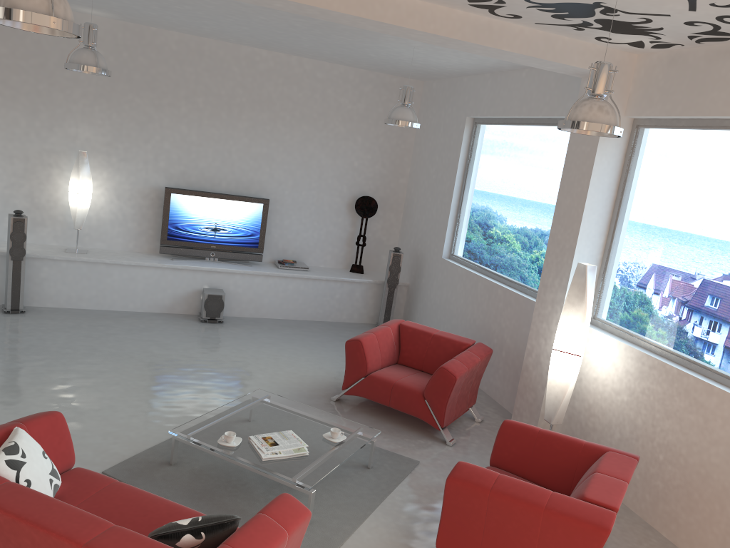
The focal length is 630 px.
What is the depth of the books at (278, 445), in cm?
444.1
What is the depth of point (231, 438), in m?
4.349
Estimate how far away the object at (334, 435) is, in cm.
468.8
